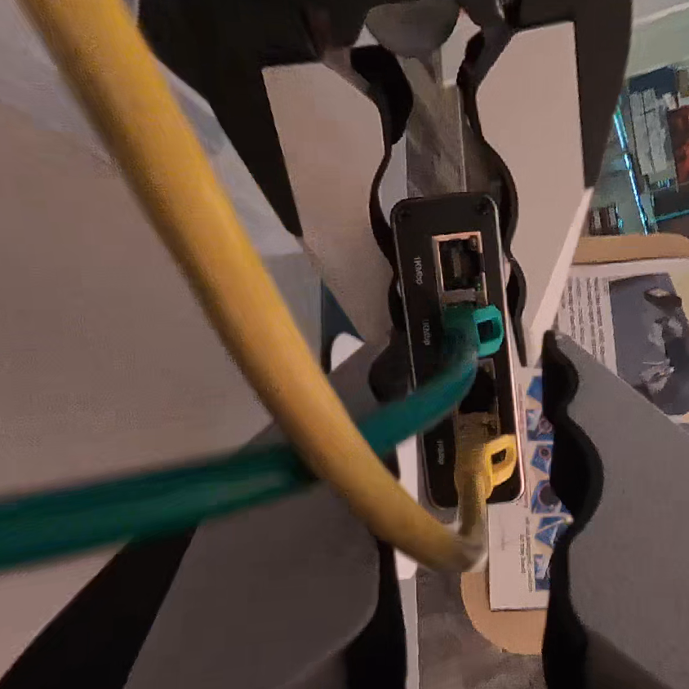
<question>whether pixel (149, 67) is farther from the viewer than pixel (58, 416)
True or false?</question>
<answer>False.</answer>
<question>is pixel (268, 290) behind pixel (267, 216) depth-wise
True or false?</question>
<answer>False.</answer>
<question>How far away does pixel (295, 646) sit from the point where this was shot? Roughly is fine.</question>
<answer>Somewhere near 7 centimeters.</answer>
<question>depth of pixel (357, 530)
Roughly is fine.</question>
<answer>9 centimeters, roughly.</answer>
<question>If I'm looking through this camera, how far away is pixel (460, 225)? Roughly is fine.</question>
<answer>Its depth is about 17 centimeters.</answer>
